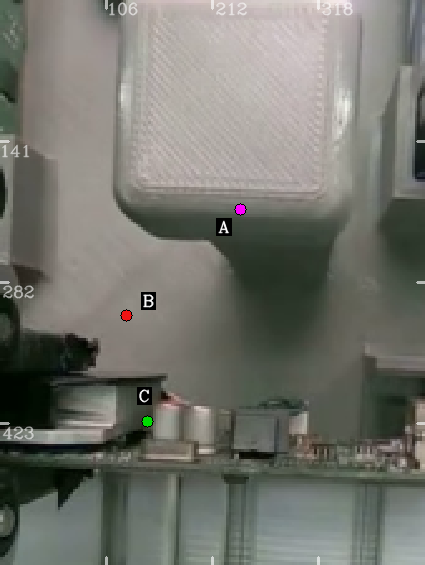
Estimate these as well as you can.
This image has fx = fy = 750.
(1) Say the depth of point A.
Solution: approx. 0.089 m
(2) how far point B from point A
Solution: approx. 0.148 m
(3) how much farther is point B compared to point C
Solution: approx. 0.086 m
